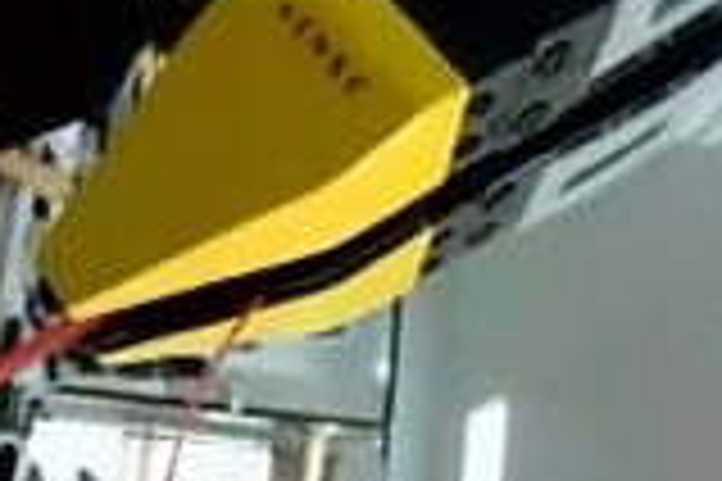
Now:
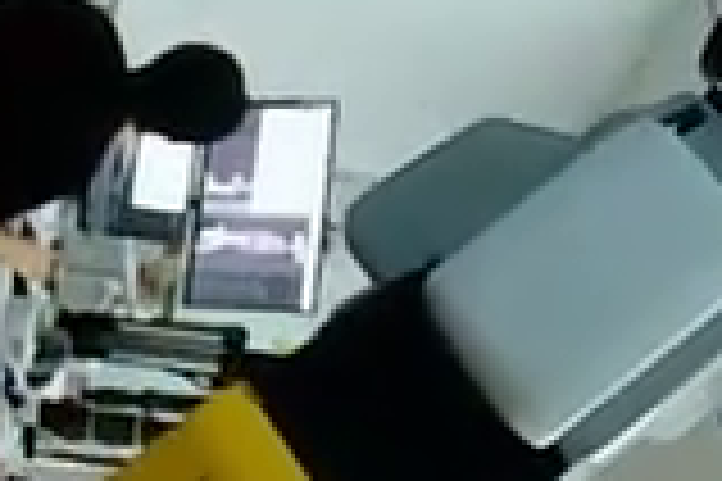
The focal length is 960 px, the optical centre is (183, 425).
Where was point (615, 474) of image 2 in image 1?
[635, 404]
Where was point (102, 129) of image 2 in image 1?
[121, 52]
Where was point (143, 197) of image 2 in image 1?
hidden
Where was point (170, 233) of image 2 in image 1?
hidden
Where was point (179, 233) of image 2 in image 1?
hidden
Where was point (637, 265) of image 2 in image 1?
out of view
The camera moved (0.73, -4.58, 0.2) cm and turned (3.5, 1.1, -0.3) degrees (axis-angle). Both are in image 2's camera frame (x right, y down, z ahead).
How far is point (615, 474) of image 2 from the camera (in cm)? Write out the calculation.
In image 1: (635, 404)
Lens distortion: too large to triangulate
Depth ≈ 311.5 cm
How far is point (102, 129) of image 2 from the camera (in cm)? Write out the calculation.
In image 1: (121, 52)
Lens distortion: too large to triangulate
Depth ≈ 176.4 cm
